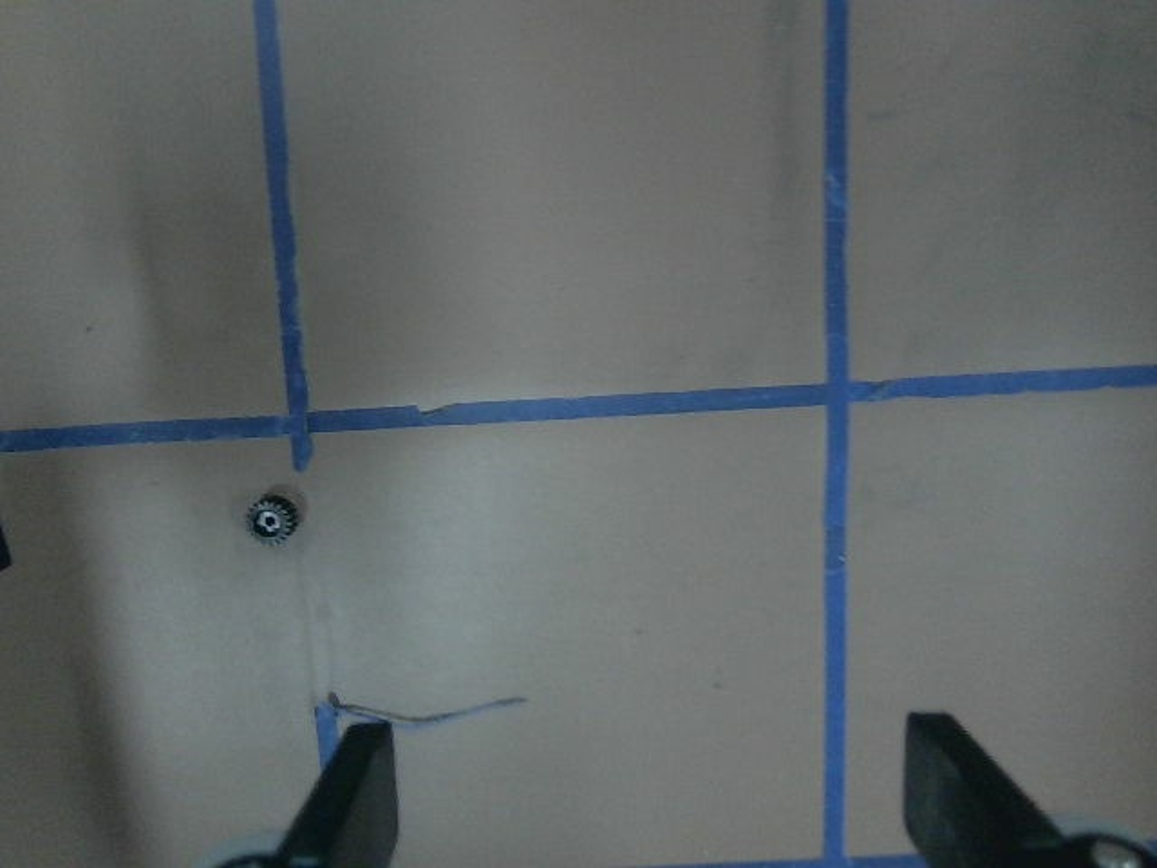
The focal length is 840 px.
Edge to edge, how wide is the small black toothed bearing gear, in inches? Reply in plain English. Close to 0.9 inches.
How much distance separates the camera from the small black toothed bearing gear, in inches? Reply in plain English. I'd say 15.3 inches.
